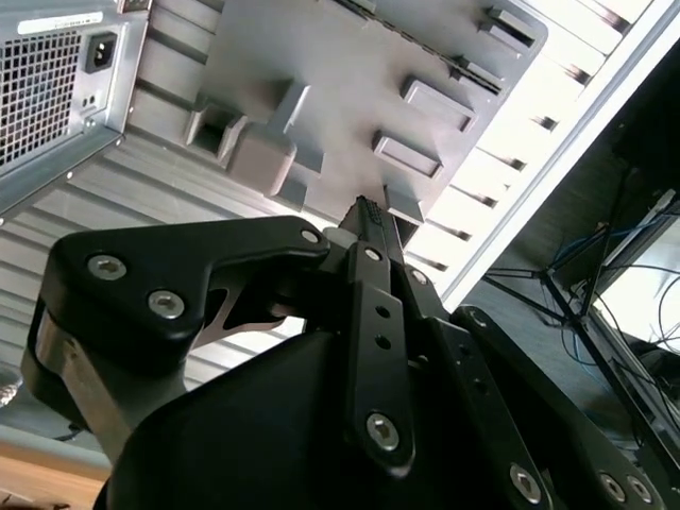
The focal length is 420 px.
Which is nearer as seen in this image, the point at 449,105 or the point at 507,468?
the point at 507,468

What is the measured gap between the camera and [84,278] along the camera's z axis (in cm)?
7.1

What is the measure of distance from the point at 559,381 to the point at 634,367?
2.092 ft

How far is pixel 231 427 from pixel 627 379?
1215 millimetres

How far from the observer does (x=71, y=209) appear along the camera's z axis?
0.390 m

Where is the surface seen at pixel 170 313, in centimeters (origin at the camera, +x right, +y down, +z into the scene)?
(-2.9, 1.1, 7.3)

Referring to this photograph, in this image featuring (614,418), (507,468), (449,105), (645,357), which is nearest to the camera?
(507,468)

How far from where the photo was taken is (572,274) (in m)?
1.305

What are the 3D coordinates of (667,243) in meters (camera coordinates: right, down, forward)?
(0.918, -0.022, 1.161)

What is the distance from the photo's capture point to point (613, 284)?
1.234 metres

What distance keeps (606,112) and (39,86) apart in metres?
0.395

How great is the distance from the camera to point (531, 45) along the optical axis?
0.281 metres

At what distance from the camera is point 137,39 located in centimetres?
30.2

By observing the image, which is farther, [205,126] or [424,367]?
[205,126]

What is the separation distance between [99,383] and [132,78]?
314 millimetres

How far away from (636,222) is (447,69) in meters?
0.992

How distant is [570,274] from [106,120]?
134.1cm

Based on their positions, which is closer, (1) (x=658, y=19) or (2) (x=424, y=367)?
(2) (x=424, y=367)

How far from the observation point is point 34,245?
41.3 cm

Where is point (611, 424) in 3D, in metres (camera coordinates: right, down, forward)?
(1.196, 0.759, 1.825)

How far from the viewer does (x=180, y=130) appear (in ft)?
1.146

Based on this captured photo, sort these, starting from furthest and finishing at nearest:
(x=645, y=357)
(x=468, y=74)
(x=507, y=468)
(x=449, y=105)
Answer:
(x=645, y=357)
(x=449, y=105)
(x=468, y=74)
(x=507, y=468)

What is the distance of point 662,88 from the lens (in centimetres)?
107.9
